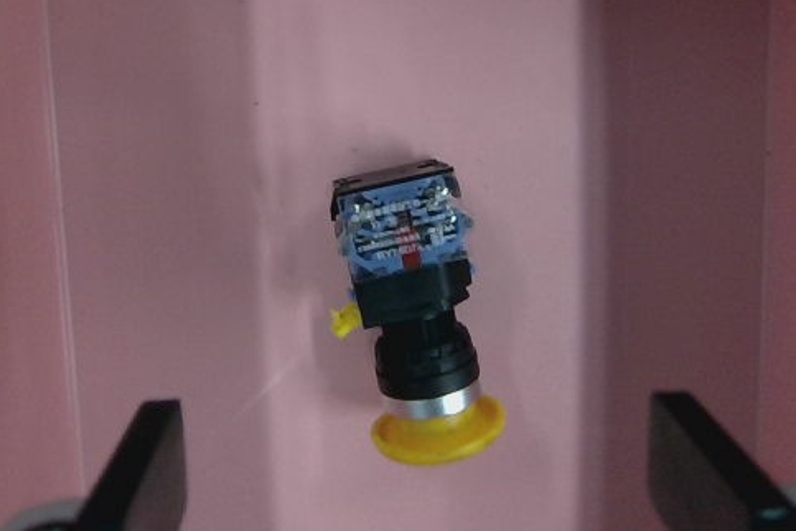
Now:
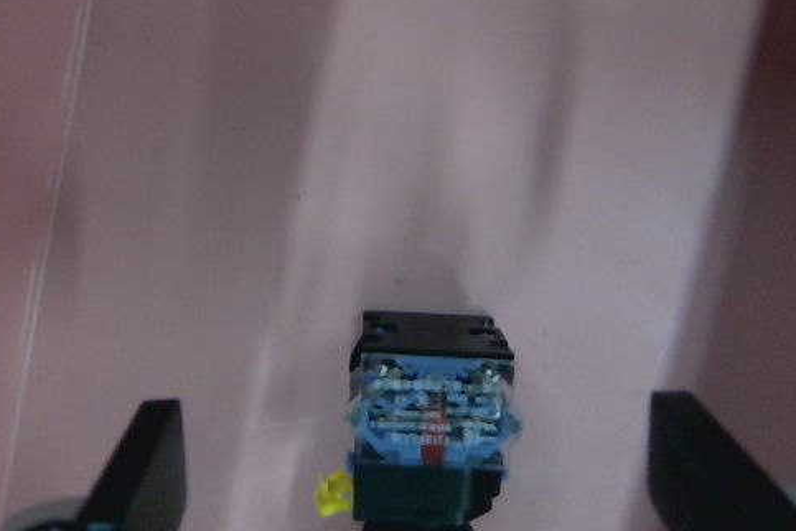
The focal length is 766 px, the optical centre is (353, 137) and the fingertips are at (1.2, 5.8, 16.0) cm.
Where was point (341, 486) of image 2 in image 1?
[349, 313]
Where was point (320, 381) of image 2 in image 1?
[313, 246]
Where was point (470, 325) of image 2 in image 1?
[418, 165]
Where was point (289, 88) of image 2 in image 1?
[226, 16]
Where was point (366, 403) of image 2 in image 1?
[350, 235]
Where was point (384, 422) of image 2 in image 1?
[368, 246]
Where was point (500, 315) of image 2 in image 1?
[440, 156]
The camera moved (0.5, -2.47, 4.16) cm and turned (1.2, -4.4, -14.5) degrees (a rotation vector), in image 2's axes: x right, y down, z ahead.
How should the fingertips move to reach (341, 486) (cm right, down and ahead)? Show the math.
Same point in image 1: (349, 313)
Lens distortion: small
Corrected for the turn = (349, 313) rotated by (-1.2, 4.4, 14.5) degrees = (361, 331)
Disparity in y = 331 - 486 = -155 px
Pixels from centre = 331 - 137 = 194 px
Depth = (focal length * move down - pixels from centre * move ahead) / disparity = (766 * (-2.47) - 194 * 4.16) / (-155) = (-1892.02 - 807.04) / (-155) = -2699.06 / (-155) = 17.4 cm
Right of the camera = (x - centre x) * depth / focal length = (341 - 353) * 17.4 / 766 = -0.3 cm
Down from the camera = (y - centre y) * depth / focal length = (486 - 137) * 17.4 / 766 = 7.9 cm
Offset = (right, down, depth) - fingertips = (-0.3, 7.9, 17.4) - (1.2, 5.8, 16.0) = (-1.5, 2.1, 1.4) cm
Would closing now pinch that exact spot? no
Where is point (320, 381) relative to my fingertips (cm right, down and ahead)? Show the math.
Same point in image 1: (313, 246)
Lens distortion: small
Corrected for the turn = (313, 246) rotated by (-1.2, 4.4, 14.5) degrees = (343, 256)
Disparity in y = 256 - 381 = -125 px
Pixels from centre = 256 - 137 = 119 px
Depth = (focal length * move down - pixels from centre * move ahead) / disparity = (766 * (-2.47) - 119 * 4.16) / (-125) = (-1892.02 - 495.04) / (-125) = -2387.06 / (-125) = 19.1 cm
Right of the camera = (x - centre x) * depth / focal length = (320 - 353) * 19.1 / 766 = -0.8 cm
Down from the camera = (y - centre y) * depth / focal length = (381 - 137) * 19.1 / 766 = 6.1 cm
Offset = (right, down, depth) - fingertips = (-0.8, 6.1, 19.1) - (1.2, 5.8, 16.0) = (-2.0, 0.3, 3.1) cm
Would closing now pinch that exact spot? no
